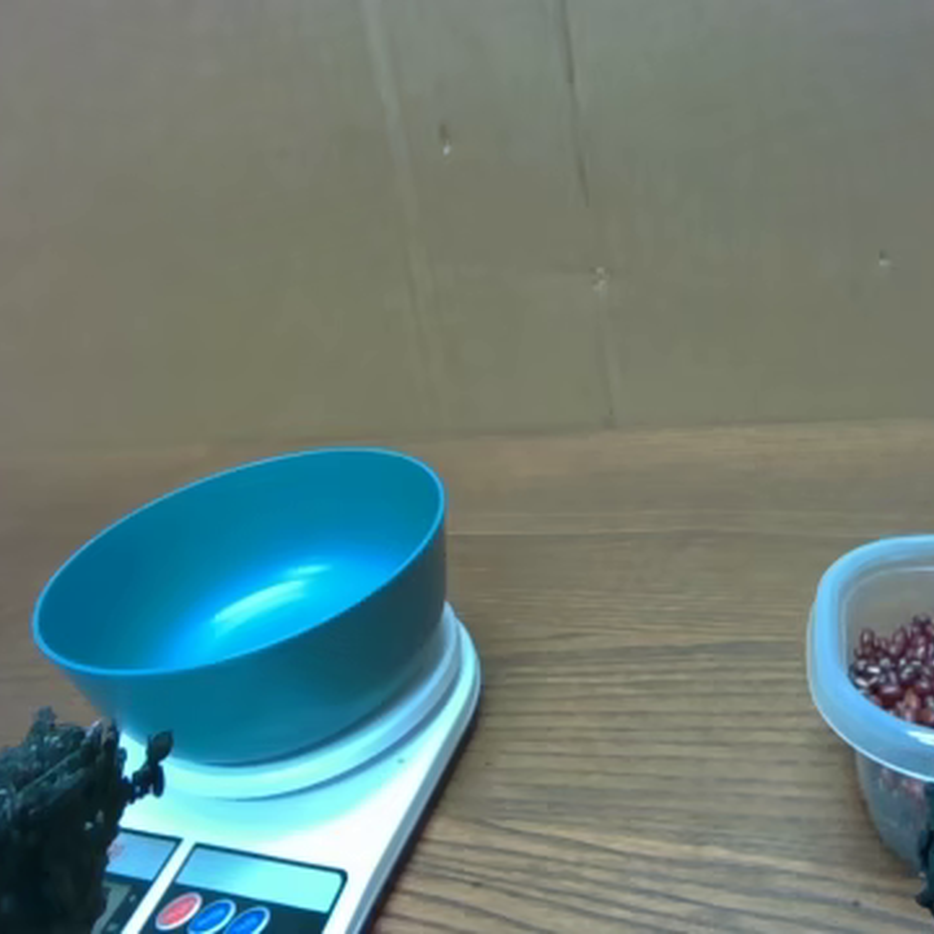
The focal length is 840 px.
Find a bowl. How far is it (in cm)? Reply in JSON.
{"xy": [239, 618], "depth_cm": 40.9}
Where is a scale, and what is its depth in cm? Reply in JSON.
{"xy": [263, 852], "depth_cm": 30.4}
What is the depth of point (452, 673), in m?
0.367
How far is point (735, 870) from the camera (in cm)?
29.4
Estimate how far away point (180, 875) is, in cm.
30.2
